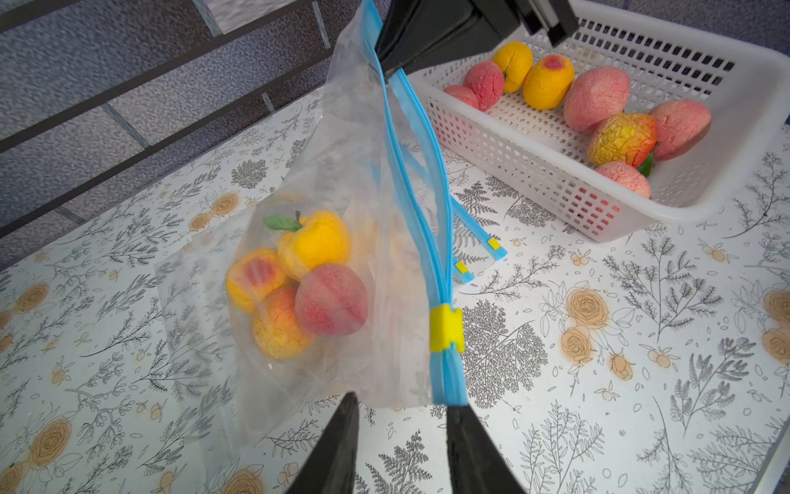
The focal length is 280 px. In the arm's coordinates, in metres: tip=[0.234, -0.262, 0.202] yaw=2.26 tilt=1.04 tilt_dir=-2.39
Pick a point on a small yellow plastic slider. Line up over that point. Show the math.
Small yellow plastic slider: pixel (445, 320)
Going straight down, the gripper lands at: (421, 422)
Gap right in the picture ≈ 0.017 m
Gap up in the picture ≈ 0.024 m
Picture right, in the arm's axes = (cos(yaw), sin(yaw)) = (cos(2.26), sin(2.26)) = (-0.636, 0.772)
Picture up, in the arm's axes = (-sin(yaw), cos(yaw)) = (-0.772, -0.636)
Move = gap right × picture right + gap up × picture up = 0.017 × (-0.636, 0.772) + 0.024 × (-0.772, -0.636) = (-0.029, -0.002) m
New position = tip + move = (0.234, -0.262) + (-0.029, -0.002) = (0.205, -0.264) m
Distance to move = √((-0.029)² + (-0.002)²) = 0.029 m
Already lined up (within 0.02 m)? 0.029 ≥ 0.02, so no
